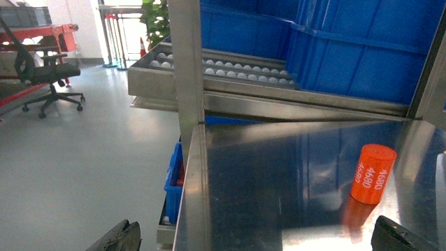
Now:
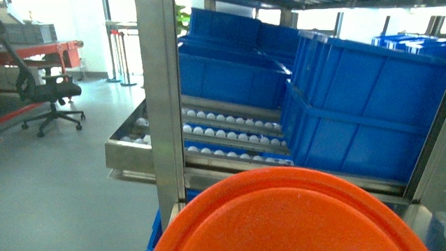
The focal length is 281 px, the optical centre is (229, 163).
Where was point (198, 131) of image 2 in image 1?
[210, 72]
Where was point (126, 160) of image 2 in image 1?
[148, 86]
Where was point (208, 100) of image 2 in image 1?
[216, 50]
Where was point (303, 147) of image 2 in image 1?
[311, 75]
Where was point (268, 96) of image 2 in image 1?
[272, 46]
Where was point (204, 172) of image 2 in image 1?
[221, 94]
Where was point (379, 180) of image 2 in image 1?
[384, 101]
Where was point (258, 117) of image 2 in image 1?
[264, 65]
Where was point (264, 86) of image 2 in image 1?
[269, 36]
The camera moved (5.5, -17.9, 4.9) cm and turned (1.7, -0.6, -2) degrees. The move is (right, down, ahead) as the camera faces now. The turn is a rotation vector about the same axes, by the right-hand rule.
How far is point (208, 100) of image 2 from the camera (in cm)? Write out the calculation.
Same point in image 1: (216, 50)
Lens distortion: small
Corrected for the turn = (216, 50) rotated by (-1.7, 0.6, 2) degrees = (223, 59)
Shift in y = 59 - 100 = -41 px
Pixels from centre = 59 - 163 = -104 px
Depth = (focal length × move down - pixels from centre × move ahead) / shift = (281 × (-17.9) - (-104) × 4.9) / (-41) = (-5029.9 - (-509.6)) / (-41) = -4520.3 / (-41) = 110.3 cm
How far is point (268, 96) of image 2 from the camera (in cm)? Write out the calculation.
Same point in image 1: (272, 46)
Lens distortion: small
Corrected for the turn = (272, 46) rotated by (-1.7, 0.6, 2) degrees = (278, 57)
Shift in y = 57 - 96 = -39 px
Pixels from centre = 57 - 163 = -106 px
Depth = (focal length × move down - pixels from centre × move ahead) / shift = (281 × (-17.9) - (-106) × 4.9) / (-39) = (-5029.9 - (-519.4)) / (-39) = -4510.5 / (-39) = 115.7 cm
